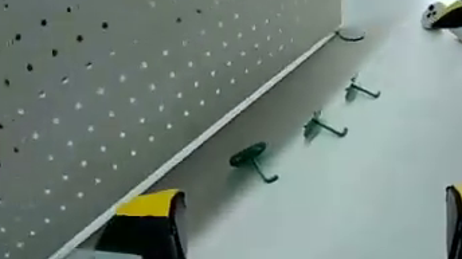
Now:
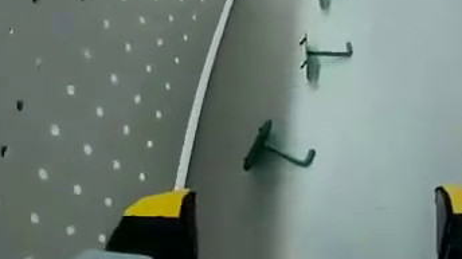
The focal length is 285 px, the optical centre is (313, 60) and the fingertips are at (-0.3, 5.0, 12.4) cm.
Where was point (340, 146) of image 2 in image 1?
[297, 183]
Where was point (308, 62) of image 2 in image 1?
[311, 126]
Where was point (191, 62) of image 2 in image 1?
[227, 98]
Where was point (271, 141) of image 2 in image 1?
[257, 159]
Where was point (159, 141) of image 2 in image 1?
[176, 128]
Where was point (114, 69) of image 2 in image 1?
[174, 70]
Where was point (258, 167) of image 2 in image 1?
[239, 167]
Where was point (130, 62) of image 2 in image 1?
[186, 73]
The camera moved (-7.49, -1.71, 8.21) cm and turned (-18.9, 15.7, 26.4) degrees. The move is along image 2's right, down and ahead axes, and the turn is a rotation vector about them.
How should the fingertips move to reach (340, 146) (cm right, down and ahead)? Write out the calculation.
In image 1: (297, 183)
Lens distortion: small
With the camera's turn undone = (297, 183) rotated by (18.9, -15.7, -26.4) degrees = (256, 99)
Disparity in x = 256 - 340 = -84 px
Pixels from centre = 256 - 313 = -57 px
Depth = (focal length × move right - pixels from centre × move ahead) / disparity = (285 × (-7.49) - (-57) × 8.21) / (-84) = (-2134.65 - (-467.97)) / (-84) = -1666.68 / (-84) = 19.8 cm
Right of the camera ≈ 1.9 cm
Down from the camera ≈ 6.2 cm
Offset = (right, down, depth) - fingertips = (1.9, 6.2, 19.8) - (-0.3, 5.0, 12.4) = (2.2, 1.2, 7.4) cm
If I closed now, would that point be between the fingertips? no
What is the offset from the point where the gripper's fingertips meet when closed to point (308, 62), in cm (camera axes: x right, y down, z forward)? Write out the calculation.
In image 1: (311, 126)
Lens distortion: small
With the camera's turn undone = (311, 126) rotated by (18.9, -15.7, -26.4) degrees = (243, 46)
Disparity in x = 243 - 308 = -65 px
Pixels from centre = 243 - 313 = -70 px
Depth = (focal length × move right - pixels from centre × move ahead) / disparity = (285 × (-7.49) - (-70) × 8.21) / (-65) = (-2134.65 - (-574.7)) / (-65) = -1559.95 / (-65) = 24.0 cm
Right of the camera = (x - centre x) × depth / focal length = (308 - 313) × 24.0 / 285 = -0.4 cm
Down from the camera = (y - centre y) × depth / focal length = (62 - 60) × 24.0 / 285 = 0.2 cm
Offset = (right, down, depth) - fingertips = (-0.4, 0.2, 24.0) - (-0.3, 5.0, 12.4) = (-0.1, -4.8, 11.6) cm
If I closed now, would that point be between the fingertips? no
